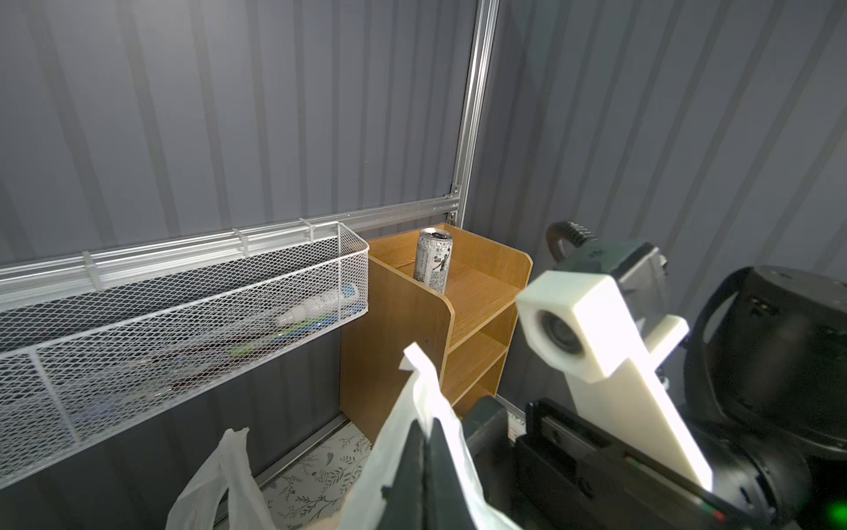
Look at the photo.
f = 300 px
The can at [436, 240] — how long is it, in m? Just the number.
0.087
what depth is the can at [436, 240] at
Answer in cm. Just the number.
45.6
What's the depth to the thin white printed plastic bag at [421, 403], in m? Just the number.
0.092
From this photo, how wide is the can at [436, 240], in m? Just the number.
0.052
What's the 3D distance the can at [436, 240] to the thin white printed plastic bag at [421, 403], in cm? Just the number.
37.3
